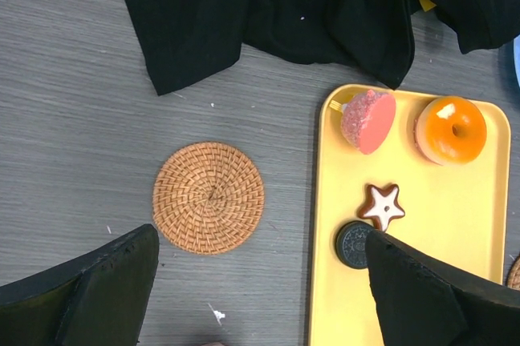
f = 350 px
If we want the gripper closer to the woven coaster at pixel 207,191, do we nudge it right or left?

Left

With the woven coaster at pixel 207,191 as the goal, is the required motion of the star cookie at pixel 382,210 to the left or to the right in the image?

Left

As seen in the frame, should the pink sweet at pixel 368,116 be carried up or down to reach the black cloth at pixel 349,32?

Up

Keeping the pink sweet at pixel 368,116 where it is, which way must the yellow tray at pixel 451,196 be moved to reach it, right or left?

Left

